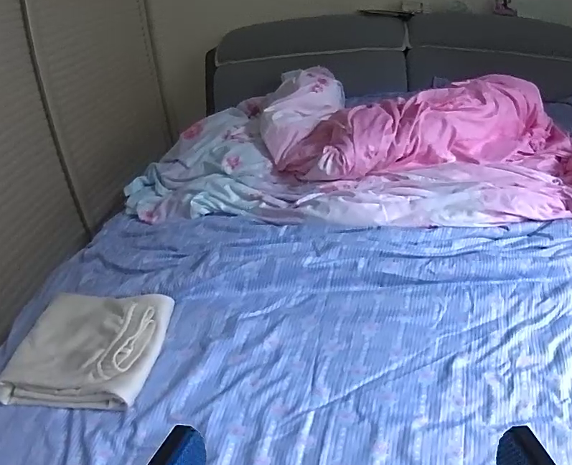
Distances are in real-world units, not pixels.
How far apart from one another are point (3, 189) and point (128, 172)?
852 mm

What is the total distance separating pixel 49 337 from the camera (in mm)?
782

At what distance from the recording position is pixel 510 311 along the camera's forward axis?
0.674 meters

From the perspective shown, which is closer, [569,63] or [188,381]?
[188,381]

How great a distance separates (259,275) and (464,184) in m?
0.492

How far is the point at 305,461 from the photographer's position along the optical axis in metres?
0.519

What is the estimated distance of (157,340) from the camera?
2.440 ft

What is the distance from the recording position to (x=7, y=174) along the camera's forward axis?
4.746 feet

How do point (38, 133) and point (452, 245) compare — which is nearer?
point (452, 245)

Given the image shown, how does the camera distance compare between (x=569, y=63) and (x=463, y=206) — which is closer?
(x=463, y=206)

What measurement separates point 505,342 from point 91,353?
0.707 m

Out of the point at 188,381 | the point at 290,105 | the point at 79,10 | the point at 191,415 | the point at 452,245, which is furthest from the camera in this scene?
the point at 79,10

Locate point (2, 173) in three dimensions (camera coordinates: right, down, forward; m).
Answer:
(-1.084, -0.267, 1.422)

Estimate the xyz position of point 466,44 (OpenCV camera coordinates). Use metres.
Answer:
(0.770, -0.878, 1.743)

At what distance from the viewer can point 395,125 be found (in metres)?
1.034

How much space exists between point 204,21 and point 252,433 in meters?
2.231

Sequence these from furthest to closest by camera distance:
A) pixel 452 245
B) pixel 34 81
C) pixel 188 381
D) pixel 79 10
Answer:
pixel 79 10
pixel 34 81
pixel 452 245
pixel 188 381

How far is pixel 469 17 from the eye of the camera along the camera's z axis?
176.2 cm

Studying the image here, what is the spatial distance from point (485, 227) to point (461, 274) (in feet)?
0.562

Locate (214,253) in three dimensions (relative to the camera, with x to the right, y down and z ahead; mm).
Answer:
(-151, 42, 916)

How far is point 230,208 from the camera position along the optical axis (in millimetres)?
1115

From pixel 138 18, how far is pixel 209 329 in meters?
2.108

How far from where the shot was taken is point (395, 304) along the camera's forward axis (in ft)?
2.405
